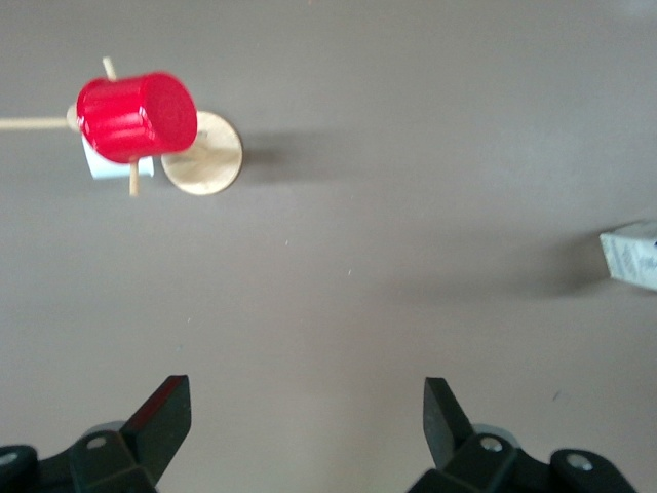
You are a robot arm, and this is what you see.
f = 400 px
(1) Let me know the depth of the milk at (631,256).
Solution: 56.4 cm
(2) What's the depth of pixel (320,58) in this frame?
Solution: 59.0 cm
(3) Say the depth of pixel (362,66).
Solution: 59.0 cm
(4) Is pixel (506,92) more than 130 cm from where the picture was taken? Reply YES or NO.
Solution: NO
(5) how far away is pixel (465,420) from the camera in this shot
Solution: 11.8 cm
